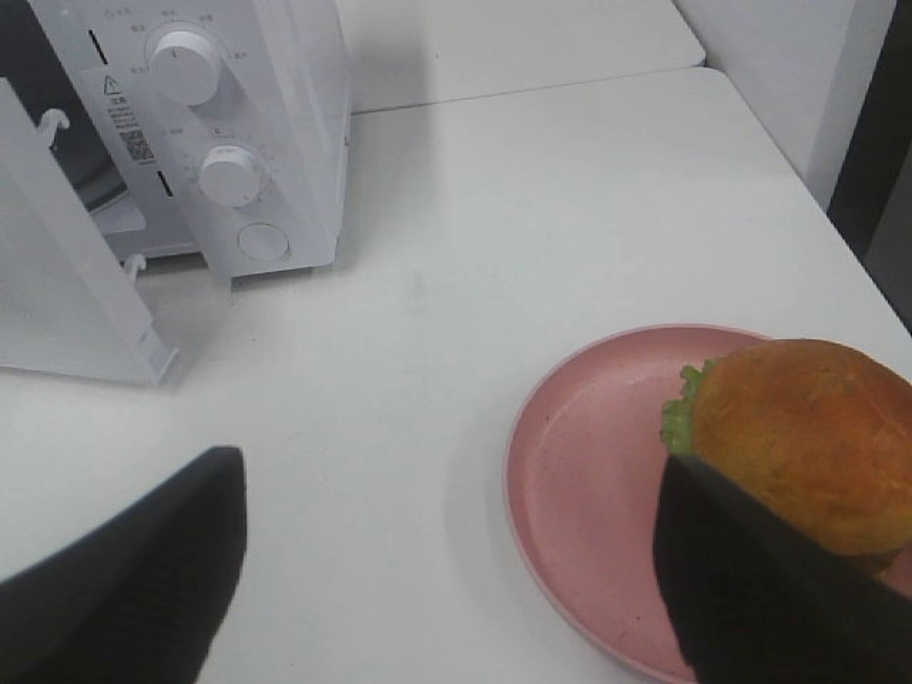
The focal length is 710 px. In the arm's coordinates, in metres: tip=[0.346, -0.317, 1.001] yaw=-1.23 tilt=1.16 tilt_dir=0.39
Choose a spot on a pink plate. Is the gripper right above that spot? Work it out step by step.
Pink plate: at (584, 470)
Going straight down, the gripper lands: below the image
Error right in the image ≈ 0.050 m
Error up in the image ≈ 0.152 m
Image right, in the arm's axes = (cos(yaw), sin(yaw)) = (cos(-1.23), sin(-1.23)) = (0.334, -0.942)
Image up, in the arm's axes = (-sin(yaw), cos(yaw)) = (0.942, 0.334)
Move = error right × image right + error up × image up = 0.050 × (0.334, -0.942) + 0.152 × (0.942, 0.334) = (0.160, 0.004) m
New position = tip + move = (0.346, -0.317) + (0.160, 0.004) = (0.506, -0.313) m
Length of the move = √(0.160² + 0.004²) = 0.160 m
Lined up (within 0.02 m)? 0.160 ≥ 0.02, so no
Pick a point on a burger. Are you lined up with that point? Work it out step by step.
Burger: at (805, 435)
Going straight down, the gripper lands: below the image
Error right in the image ≈ 0.121 m
Error up in the image ≈ 0.096 m
Image right, in the arm's axes = (cos(yaw), sin(yaw)) = (cos(-1.23), sin(-1.23)) = (0.334, -0.942)
Image up, in the arm's axes = (-sin(yaw), cos(yaw)) = (0.942, 0.334)
Move = error right × image right + error up × image up = 0.121 × (0.334, -0.942) + 0.096 × (0.942, 0.334) = (0.131, -0.082) m
New position = tip + move = (0.346, -0.317) + (0.131, -0.082) = (0.477, -0.399) m
Length of the move = √(0.131² + (-0.082)²) = 0.155 m
Lined up (within 0.02 m)? 0.155 ≥ 0.02, so no
